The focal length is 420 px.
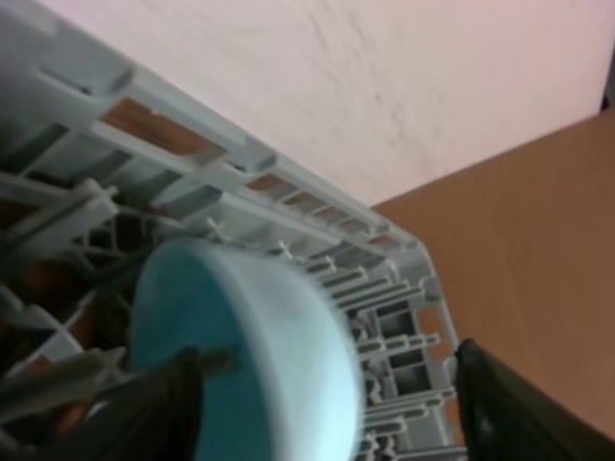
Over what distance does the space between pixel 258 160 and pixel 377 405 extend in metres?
0.307

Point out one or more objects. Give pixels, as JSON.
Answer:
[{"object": "light-blue cup", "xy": [249, 346]}]

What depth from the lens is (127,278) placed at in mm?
216

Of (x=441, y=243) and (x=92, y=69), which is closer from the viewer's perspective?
(x=92, y=69)

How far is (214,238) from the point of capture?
0.880 feet

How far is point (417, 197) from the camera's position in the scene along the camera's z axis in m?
0.660

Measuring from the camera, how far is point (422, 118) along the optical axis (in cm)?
47.3

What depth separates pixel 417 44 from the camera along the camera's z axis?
0.358m

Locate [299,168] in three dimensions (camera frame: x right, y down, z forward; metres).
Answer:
(-0.005, -0.039, 0.263)

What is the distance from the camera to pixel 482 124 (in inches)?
20.46

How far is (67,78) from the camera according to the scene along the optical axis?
157mm

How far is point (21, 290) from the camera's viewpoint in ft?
0.605

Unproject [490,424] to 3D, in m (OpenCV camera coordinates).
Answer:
(0.035, 0.037, 0.077)

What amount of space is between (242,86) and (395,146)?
0.777 ft

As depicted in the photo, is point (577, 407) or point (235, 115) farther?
point (577, 407)

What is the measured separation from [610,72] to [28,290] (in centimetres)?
59.4

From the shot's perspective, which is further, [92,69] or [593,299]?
[593,299]

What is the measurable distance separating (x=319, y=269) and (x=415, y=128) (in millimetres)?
215
